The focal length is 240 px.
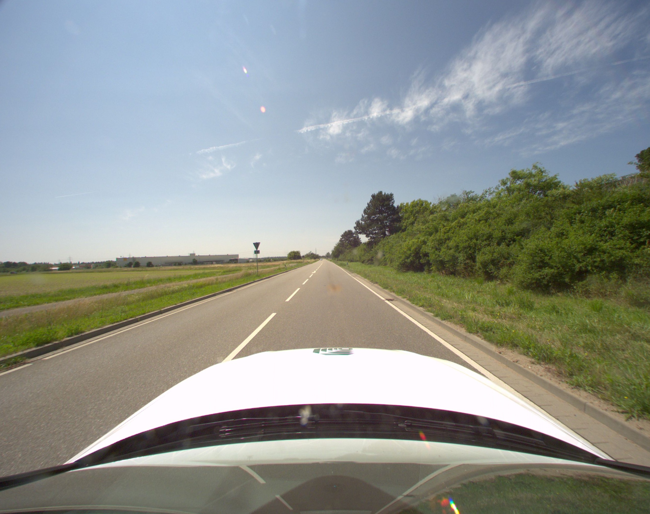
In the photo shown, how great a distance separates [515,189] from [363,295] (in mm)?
16583

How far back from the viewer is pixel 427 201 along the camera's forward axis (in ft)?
136

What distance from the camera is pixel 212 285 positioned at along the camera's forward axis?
1568cm

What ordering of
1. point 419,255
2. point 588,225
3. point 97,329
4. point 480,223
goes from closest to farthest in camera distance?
1. point 97,329
2. point 588,225
3. point 480,223
4. point 419,255

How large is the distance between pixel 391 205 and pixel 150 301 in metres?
40.8

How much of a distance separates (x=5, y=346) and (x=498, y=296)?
39.7 ft

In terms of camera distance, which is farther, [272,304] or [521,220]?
[521,220]

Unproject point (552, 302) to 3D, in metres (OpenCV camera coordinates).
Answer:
(6.48, 1.34, 7.08)

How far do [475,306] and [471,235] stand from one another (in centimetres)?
819

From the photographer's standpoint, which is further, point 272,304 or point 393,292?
point 393,292

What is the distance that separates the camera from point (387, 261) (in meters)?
30.2

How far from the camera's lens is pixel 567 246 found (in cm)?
790

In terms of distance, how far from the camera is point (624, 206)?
7.94m

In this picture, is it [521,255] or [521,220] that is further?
[521,220]

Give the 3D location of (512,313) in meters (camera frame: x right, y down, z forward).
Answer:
(4.34, 1.35, 5.76)

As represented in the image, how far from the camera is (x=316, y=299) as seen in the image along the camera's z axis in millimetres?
9210

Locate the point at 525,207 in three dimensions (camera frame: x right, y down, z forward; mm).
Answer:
(9332, -2269, 11595)

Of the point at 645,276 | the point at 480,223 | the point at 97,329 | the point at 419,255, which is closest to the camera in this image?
the point at 97,329

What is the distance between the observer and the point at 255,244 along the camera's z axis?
77.1 ft

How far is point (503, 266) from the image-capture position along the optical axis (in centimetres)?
1061

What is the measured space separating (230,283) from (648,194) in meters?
20.0

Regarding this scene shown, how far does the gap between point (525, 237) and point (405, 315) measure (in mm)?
8461

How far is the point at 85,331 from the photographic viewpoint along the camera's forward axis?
584 cm
